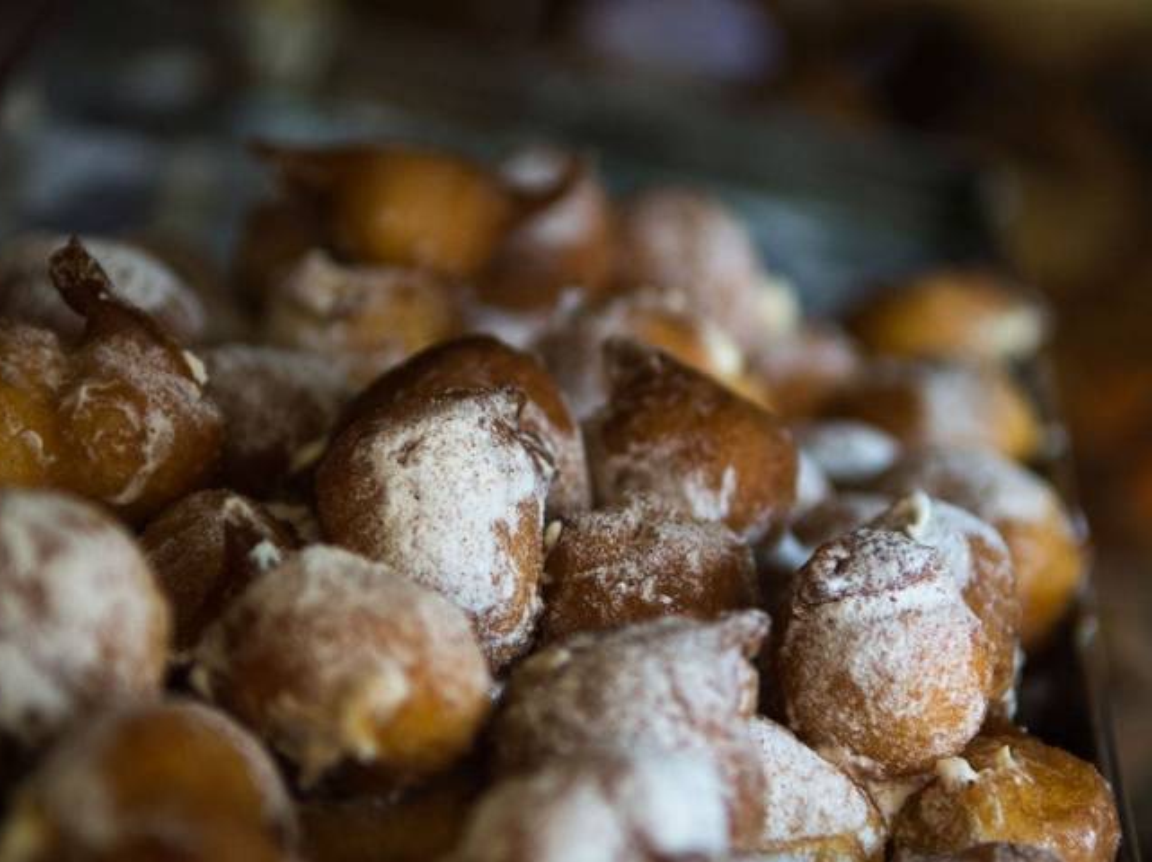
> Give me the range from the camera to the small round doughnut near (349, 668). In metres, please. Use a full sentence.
The small round doughnut near (349, 668) is at a depth of 0.379 m.
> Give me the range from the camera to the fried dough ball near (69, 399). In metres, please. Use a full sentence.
The fried dough ball near (69, 399) is at a depth of 0.437 m.
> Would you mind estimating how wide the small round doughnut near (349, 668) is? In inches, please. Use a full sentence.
To fit around the small round doughnut near (349, 668), the fingers should spread 1.9 in.
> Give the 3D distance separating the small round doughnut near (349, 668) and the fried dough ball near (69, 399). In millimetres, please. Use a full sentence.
The distance from the small round doughnut near (349, 668) to the fried dough ball near (69, 399) is 93 mm.
